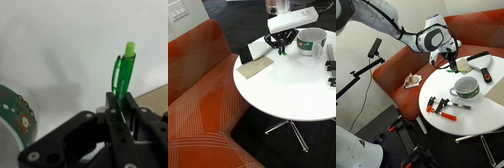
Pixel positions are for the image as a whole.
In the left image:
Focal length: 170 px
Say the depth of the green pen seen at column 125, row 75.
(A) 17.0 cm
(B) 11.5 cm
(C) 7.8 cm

(A) 17.0 cm

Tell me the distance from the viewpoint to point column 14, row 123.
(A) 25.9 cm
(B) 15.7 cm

(B) 15.7 cm

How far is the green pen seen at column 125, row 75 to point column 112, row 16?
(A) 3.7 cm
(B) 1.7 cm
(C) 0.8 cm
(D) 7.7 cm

(D) 7.7 cm

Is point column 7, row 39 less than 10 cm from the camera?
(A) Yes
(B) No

(B) No

